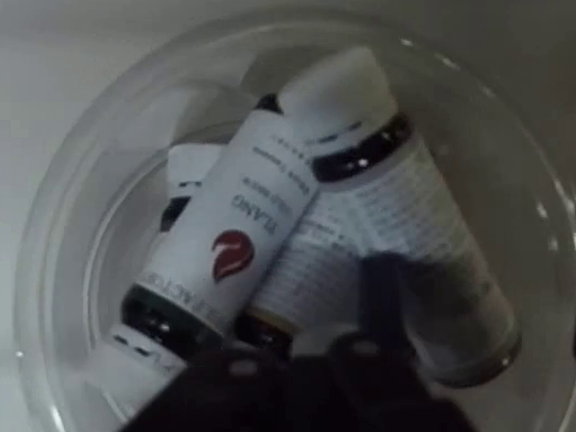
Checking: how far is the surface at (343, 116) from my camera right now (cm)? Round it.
16
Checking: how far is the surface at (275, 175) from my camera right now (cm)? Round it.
17
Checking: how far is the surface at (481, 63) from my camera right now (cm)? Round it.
25
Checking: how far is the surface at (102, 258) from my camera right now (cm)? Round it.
22
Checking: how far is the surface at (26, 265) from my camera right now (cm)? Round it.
22
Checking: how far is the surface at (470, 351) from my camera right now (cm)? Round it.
17
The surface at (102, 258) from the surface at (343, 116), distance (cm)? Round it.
9
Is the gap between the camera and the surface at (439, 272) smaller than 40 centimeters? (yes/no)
Yes.
